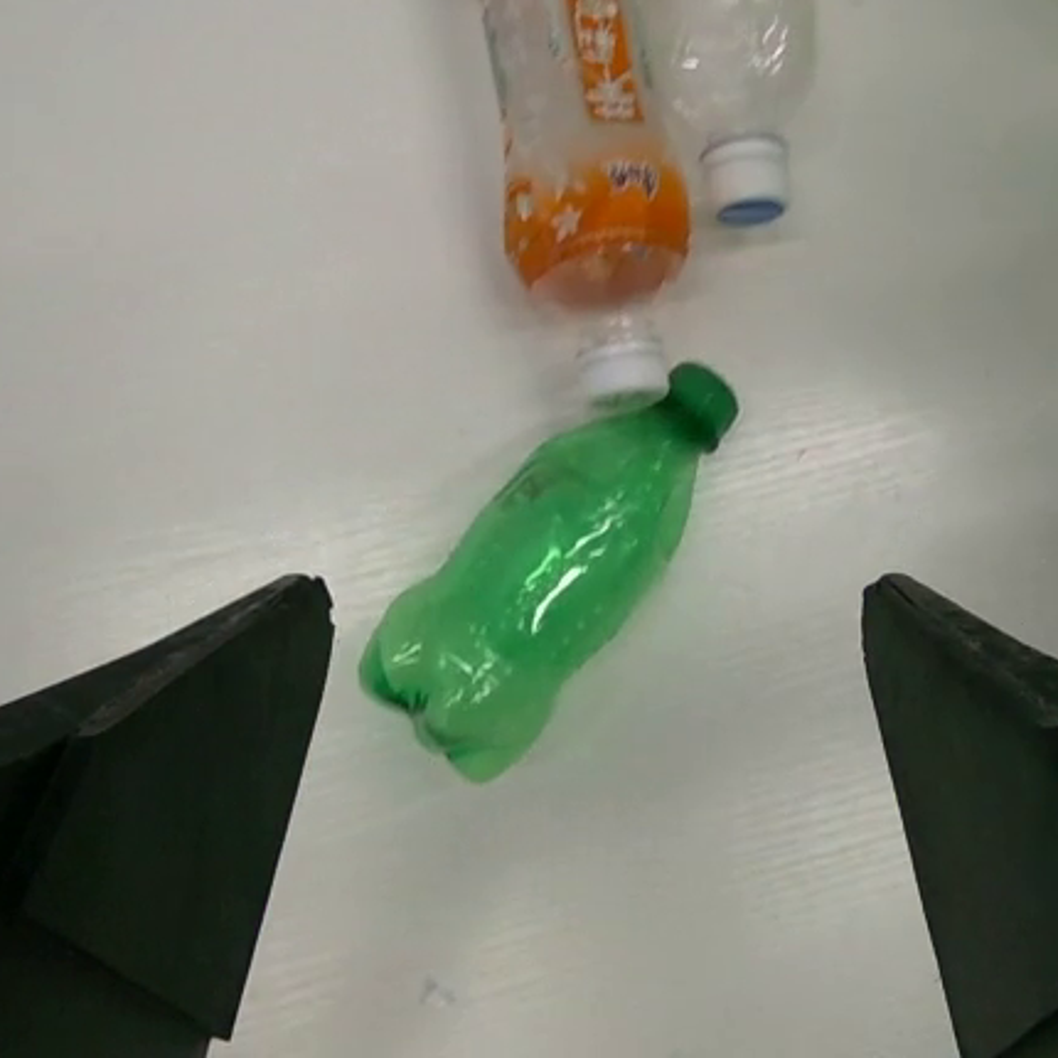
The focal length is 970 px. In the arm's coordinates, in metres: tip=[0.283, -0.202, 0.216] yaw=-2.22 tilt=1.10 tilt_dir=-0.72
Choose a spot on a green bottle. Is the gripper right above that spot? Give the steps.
Green bottle: pixel (544, 606)
Going straight down, the gripper lands at: (545, 633)
Offset right in the picture ≈ -0.001 m
Offset up in the picture ≈ 0.008 m
Picture right, in the arm's axes = (cos(yaw), sin(yaw)) = (cos(-2.22), sin(-2.22)) = (-0.605, -0.797)
Picture up, in the arm's axes = (-sin(yaw), cos(yaw)) = (0.797, -0.605)
Move = offset right * picture right + offset up * picture up = -0.001 * (-0.605, -0.797) + 0.008 * (0.797, -0.605) = (0.007, -0.004) m
New position = tip + move = (0.283, -0.202) + (0.007, -0.004) = (0.290, -0.206) m
Distance to move = sqrt(0.007^2 + (-0.004)^2) = 0.008 m
Lined up (within 0.02 m)? 0.008 < 0.02, so yes
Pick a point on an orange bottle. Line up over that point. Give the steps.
Orange bottle: pixel (572, 99)
Going straight down, the gripper lands at: (545, 633)
Offset right in the picture ≈ 0.005 m
Offset up in the picture ≈ 0.172 m
Picture right, in the arm's axes = (cos(yaw), sin(yaw)) = (cos(-2.22), sin(-2.22)) = (-0.605, -0.797)
Picture up, in the arm's axes = (-sin(yaw), cos(yaw)) = (0.797, -0.605)
Move = offset right * picture right + offset up * picture up = 0.005 * (-0.605, -0.797) + 0.172 * (0.797, -0.605) = (0.134, -0.108) m
New position = tip + move = (0.283, -0.202) + (0.134, -0.108) = (0.417, -0.310) m
Distance to move = sqrt(0.134^2 + (-0.108)^2) = 0.172 m
Lined up before moving (within 0.02 m)? 0.172 >= 0.02, so no
